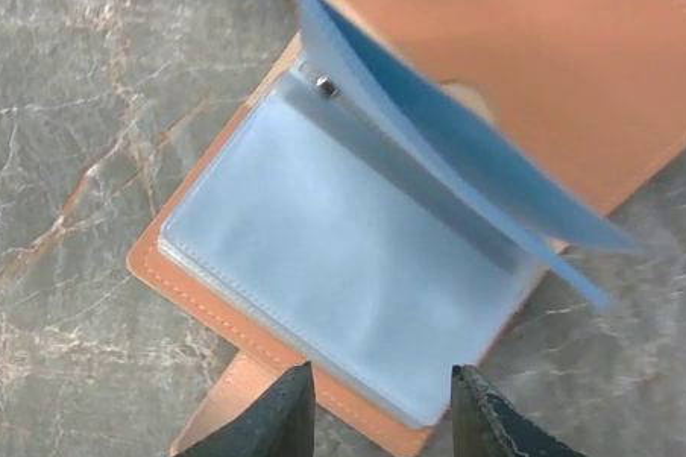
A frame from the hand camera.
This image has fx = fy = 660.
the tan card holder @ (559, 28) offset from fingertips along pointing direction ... 8 cm
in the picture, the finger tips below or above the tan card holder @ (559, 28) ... Below
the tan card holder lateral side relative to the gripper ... Right
